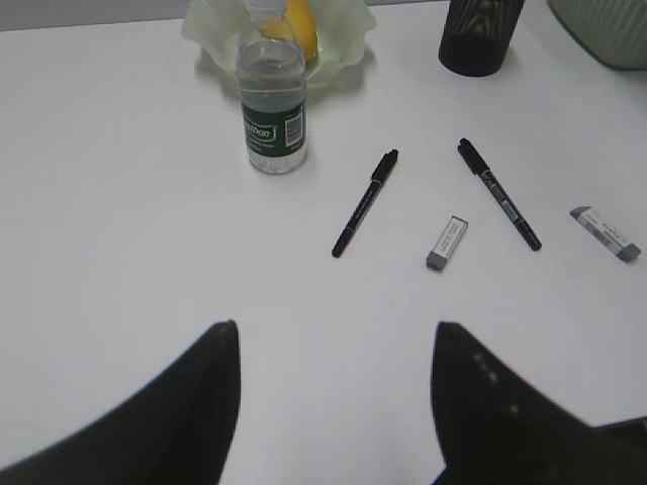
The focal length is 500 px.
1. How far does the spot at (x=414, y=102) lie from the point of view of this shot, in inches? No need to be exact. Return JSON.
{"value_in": 22}
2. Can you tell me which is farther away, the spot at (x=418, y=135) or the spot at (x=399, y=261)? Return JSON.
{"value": "spot at (x=418, y=135)"}
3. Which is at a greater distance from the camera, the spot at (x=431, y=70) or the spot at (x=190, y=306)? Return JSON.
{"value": "spot at (x=431, y=70)"}
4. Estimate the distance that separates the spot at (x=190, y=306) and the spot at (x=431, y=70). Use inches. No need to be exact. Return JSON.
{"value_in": 16}
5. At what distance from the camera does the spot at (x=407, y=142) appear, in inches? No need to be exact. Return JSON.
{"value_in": 20}
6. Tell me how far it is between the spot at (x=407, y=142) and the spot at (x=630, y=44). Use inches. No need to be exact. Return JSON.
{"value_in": 12}
